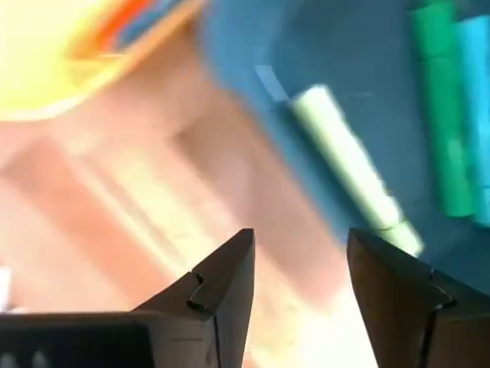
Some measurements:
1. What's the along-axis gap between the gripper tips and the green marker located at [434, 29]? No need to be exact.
about 9 centimeters
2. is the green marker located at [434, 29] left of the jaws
no
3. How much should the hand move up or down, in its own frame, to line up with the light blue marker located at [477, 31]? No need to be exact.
7 centimeters up
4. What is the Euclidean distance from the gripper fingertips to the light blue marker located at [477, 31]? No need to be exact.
about 14 centimeters
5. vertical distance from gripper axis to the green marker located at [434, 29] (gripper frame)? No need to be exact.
7 centimeters up
